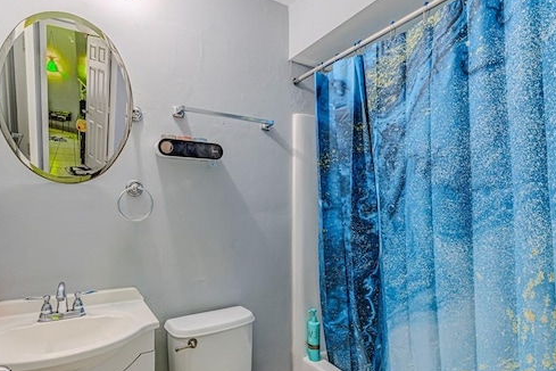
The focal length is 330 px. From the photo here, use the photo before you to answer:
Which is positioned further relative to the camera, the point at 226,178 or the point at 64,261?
the point at 226,178

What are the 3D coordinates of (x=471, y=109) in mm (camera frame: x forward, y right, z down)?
(1152, 641, -247)

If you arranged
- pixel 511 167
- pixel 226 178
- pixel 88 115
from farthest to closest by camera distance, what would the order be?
pixel 226 178 → pixel 88 115 → pixel 511 167

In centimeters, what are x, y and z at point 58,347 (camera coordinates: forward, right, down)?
(104, -75, 56)

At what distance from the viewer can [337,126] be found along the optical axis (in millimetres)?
1718

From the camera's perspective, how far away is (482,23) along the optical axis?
114cm

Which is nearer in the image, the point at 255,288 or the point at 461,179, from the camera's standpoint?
the point at 461,179

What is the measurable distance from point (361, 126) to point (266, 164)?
508 millimetres

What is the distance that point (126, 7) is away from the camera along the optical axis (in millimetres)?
1417

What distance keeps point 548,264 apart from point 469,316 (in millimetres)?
316

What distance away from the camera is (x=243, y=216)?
1.66m

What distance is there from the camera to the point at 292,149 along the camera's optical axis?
1.86 meters

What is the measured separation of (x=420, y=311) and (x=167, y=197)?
3.80 feet

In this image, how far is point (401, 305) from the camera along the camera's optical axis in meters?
1.35

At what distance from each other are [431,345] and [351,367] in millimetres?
481

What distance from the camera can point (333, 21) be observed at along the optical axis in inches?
63.2

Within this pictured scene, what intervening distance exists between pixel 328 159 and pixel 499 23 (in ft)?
2.85

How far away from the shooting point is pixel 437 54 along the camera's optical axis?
1269 millimetres

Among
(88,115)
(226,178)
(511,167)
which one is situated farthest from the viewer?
(226,178)

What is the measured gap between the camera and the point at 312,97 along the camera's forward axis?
1.96 meters

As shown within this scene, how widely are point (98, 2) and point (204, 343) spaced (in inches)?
58.2

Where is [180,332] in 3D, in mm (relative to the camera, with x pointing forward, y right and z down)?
(1275, -403, 605)

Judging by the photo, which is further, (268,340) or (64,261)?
(268,340)
